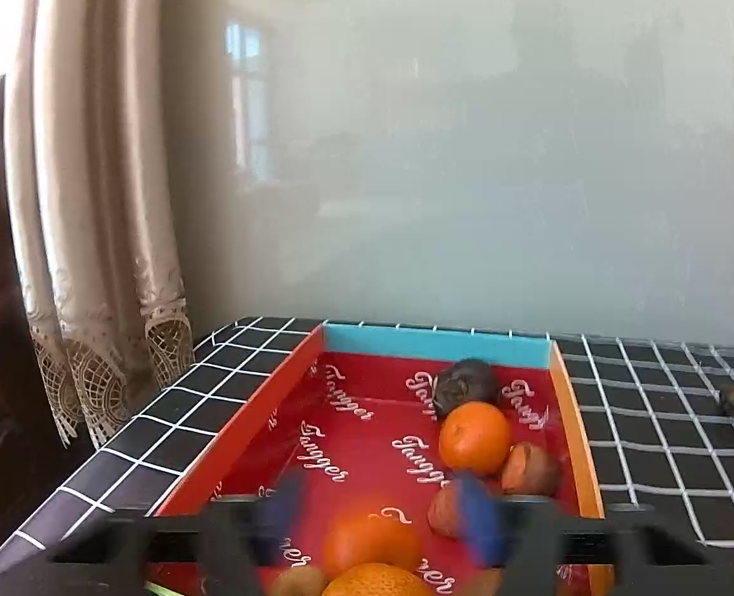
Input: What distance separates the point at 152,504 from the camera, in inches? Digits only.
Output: 9
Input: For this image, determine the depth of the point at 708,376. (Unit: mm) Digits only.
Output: 366
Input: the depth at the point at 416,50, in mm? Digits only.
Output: 467
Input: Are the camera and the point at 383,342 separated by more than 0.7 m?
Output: no
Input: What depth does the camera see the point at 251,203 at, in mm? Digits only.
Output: 563
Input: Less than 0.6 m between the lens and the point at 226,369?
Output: yes
